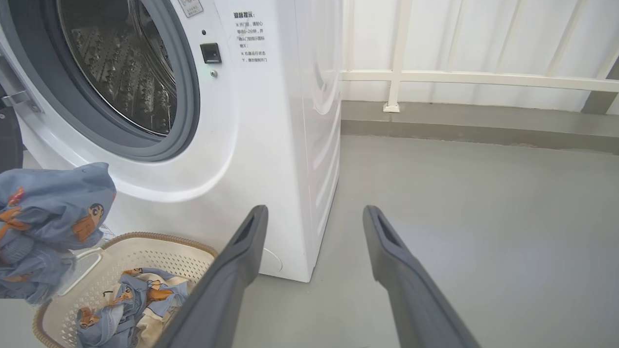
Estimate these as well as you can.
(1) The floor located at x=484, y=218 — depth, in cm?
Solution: about 64.3 cm
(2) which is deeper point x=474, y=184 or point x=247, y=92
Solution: point x=474, y=184
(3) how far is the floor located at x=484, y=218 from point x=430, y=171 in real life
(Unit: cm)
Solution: about 23.6 cm
